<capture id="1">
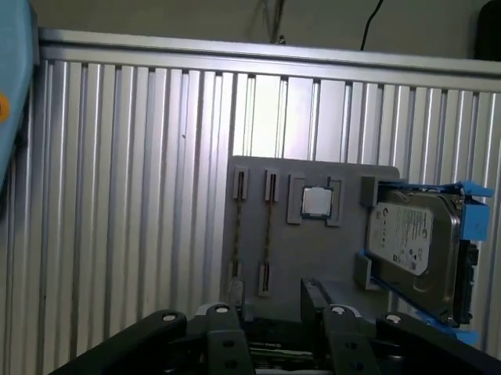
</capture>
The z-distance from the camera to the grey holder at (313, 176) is 0.365 m.
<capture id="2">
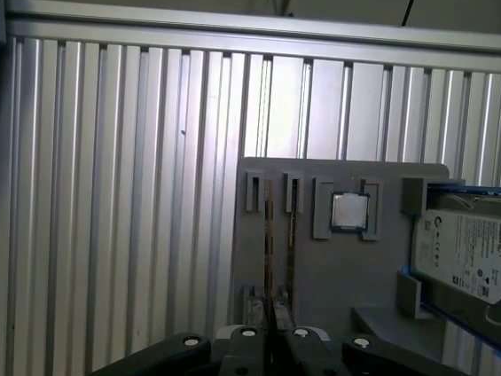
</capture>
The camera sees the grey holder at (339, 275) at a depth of 0.340 m.
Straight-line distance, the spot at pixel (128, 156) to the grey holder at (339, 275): 0.235 m.
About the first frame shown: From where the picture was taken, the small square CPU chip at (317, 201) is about 0.358 m away.
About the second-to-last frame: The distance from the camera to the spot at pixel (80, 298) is 0.375 m.
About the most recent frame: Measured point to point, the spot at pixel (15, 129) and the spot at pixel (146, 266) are 0.183 m apart.
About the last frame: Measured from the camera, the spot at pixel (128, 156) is 0.336 m away.
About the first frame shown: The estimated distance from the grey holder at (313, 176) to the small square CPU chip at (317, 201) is 0.031 m.
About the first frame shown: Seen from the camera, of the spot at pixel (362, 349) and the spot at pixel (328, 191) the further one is the spot at pixel (328, 191).
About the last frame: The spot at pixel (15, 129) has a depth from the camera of 0.330 m.
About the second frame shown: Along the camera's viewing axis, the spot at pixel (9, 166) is 0.331 m out.
